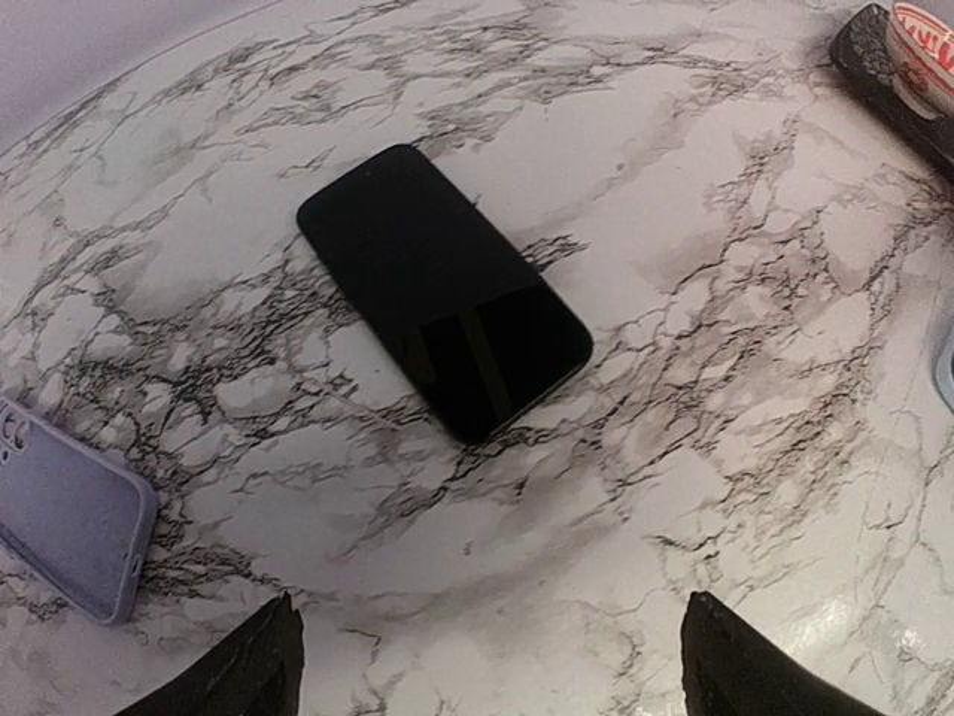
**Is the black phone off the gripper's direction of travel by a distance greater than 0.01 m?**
yes

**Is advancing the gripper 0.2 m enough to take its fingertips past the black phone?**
yes

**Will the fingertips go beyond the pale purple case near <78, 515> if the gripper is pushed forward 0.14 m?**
yes

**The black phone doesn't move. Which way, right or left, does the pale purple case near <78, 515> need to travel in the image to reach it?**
right

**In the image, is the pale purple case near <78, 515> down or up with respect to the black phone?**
down

